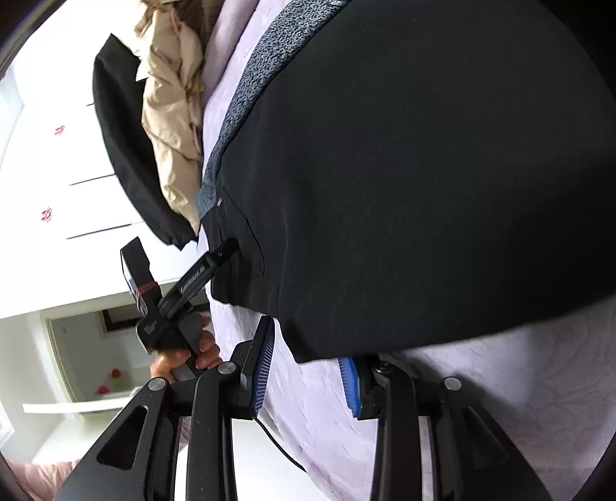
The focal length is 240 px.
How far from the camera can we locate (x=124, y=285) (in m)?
1.171

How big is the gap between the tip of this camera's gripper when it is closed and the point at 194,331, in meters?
0.215

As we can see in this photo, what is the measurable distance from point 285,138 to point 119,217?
4.910 feet

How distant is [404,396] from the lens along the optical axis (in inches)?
2.42

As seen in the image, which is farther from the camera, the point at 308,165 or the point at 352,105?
the point at 308,165

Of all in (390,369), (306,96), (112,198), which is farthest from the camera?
(112,198)

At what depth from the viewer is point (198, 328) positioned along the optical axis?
287mm

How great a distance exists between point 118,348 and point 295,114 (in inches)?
142.63

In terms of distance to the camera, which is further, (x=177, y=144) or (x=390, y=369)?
(x=177, y=144)

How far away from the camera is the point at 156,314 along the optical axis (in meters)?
0.241

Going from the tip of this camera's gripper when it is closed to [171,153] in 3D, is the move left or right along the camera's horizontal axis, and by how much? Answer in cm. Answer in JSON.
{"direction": "left", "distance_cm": 22.7}

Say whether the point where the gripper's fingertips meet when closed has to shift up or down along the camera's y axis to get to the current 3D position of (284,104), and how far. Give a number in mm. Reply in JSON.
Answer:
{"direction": "up", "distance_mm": 130}

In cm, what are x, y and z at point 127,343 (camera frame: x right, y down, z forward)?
(-238.5, 112.1, 242.5)

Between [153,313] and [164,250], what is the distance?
4.126 feet

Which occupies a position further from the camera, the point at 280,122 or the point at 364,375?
the point at 280,122

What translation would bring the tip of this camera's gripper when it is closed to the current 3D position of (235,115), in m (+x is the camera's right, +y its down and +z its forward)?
(-0.058, -0.163, 0.040)

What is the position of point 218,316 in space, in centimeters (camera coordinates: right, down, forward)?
(-16.8, 11.1, 44.7)

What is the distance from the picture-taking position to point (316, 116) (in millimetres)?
101

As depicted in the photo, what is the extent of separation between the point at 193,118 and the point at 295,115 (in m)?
0.325

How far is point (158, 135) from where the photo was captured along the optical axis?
1.003 feet

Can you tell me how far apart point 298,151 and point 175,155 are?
13.24 inches

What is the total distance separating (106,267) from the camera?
1089 mm

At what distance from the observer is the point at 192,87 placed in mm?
288

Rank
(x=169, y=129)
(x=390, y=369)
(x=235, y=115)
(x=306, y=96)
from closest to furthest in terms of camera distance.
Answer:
(x=390, y=369), (x=306, y=96), (x=235, y=115), (x=169, y=129)

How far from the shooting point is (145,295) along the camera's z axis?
24.2 cm

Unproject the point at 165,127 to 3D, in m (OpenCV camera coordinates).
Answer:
(-0.228, -0.224, 0.298)

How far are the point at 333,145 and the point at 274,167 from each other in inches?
1.96
